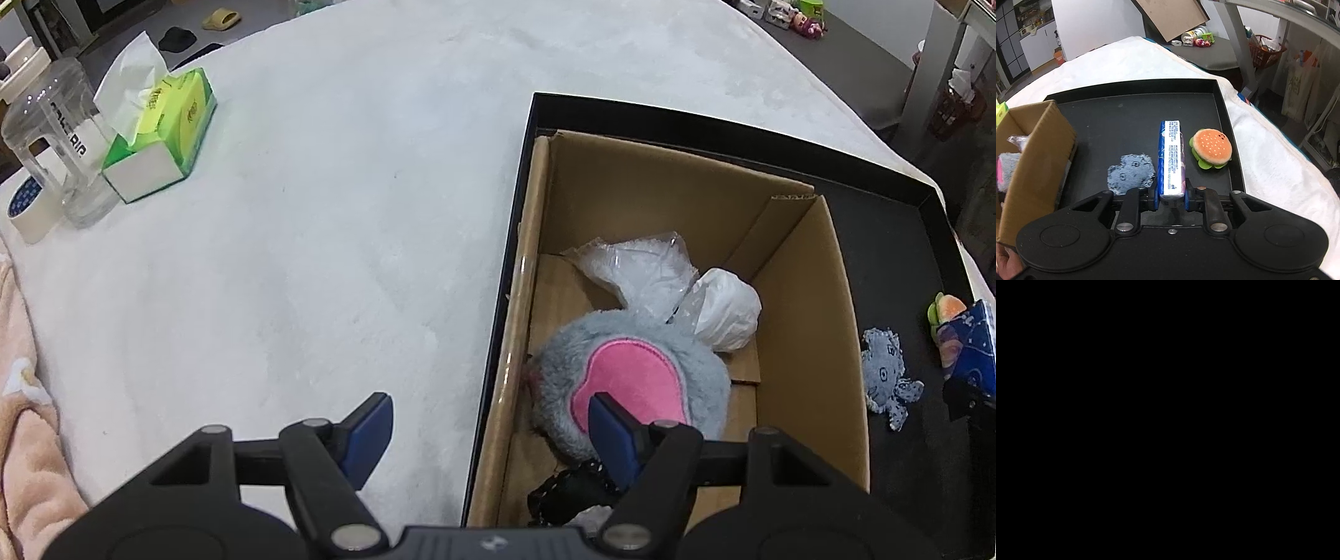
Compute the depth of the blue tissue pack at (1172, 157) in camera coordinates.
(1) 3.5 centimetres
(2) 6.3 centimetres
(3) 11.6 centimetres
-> 3
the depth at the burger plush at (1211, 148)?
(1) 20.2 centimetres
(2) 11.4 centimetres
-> 1
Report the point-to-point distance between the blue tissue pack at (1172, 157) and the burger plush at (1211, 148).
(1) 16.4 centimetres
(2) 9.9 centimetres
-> 2
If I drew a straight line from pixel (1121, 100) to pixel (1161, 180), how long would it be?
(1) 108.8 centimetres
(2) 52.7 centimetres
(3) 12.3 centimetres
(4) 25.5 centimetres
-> 4
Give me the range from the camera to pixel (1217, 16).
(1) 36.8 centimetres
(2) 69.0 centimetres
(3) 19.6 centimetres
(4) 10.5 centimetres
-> 2
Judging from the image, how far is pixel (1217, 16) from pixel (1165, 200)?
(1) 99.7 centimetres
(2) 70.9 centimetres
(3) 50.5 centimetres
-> 1
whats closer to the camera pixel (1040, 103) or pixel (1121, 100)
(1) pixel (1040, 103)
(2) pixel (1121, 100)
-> 1
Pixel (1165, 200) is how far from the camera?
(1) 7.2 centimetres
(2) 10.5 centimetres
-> 2
